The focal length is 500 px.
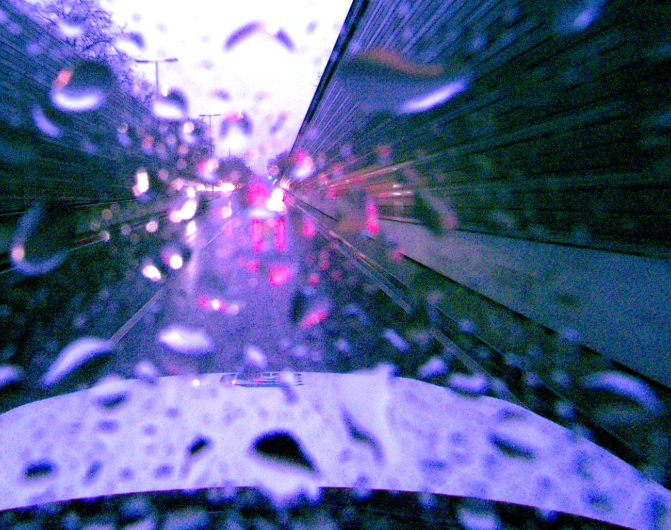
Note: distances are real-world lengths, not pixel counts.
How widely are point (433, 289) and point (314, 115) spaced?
20246 mm

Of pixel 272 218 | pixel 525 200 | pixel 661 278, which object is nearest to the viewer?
pixel 661 278

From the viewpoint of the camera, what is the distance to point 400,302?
22.4 feet

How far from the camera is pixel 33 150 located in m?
11.0

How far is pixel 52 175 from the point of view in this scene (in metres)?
12.2

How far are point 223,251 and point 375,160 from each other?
13.6 ft

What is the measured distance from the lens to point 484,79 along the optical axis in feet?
19.1

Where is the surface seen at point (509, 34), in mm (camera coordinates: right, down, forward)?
(1772, -2345, 5203)

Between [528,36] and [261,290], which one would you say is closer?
[528,36]

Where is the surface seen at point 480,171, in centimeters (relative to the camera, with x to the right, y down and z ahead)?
(169, -111, 621)

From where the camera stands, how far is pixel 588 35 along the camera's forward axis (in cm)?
403

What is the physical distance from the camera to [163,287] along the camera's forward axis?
741cm

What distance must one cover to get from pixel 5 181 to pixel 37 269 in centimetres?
235

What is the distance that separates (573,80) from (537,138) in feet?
2.42

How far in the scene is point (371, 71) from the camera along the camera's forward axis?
38.0 ft

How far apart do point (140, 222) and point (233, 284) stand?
1270 centimetres

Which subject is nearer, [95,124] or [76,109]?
[76,109]

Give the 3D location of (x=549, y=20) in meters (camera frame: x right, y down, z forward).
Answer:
(1.87, -2.14, 4.50)

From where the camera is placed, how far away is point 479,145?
20.3 feet

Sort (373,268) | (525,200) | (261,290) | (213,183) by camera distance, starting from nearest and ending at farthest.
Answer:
1. (525,200)
2. (261,290)
3. (373,268)
4. (213,183)

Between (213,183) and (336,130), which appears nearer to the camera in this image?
(336,130)

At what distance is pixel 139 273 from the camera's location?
844 cm

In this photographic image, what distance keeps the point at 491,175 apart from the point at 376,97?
5.94 metres
